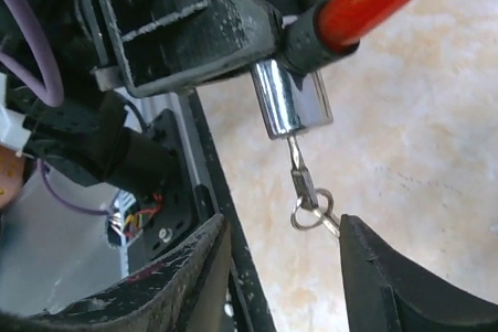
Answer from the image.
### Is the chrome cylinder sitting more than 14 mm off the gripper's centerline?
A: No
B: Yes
B: Yes

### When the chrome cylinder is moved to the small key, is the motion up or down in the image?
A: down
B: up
A: down

